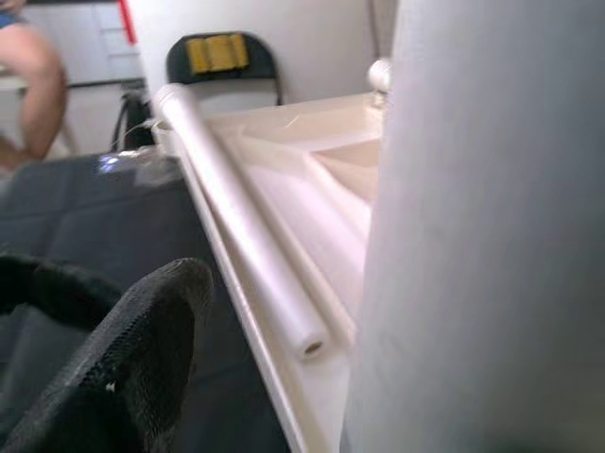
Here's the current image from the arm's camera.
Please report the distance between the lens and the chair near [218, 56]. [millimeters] About 861 mm.
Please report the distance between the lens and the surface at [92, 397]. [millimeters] About 55 mm.
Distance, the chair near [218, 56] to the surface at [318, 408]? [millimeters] About 842 mm.
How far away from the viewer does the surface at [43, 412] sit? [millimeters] About 53 mm.
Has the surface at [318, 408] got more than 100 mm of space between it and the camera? Yep.
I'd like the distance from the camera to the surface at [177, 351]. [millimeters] About 74 mm.
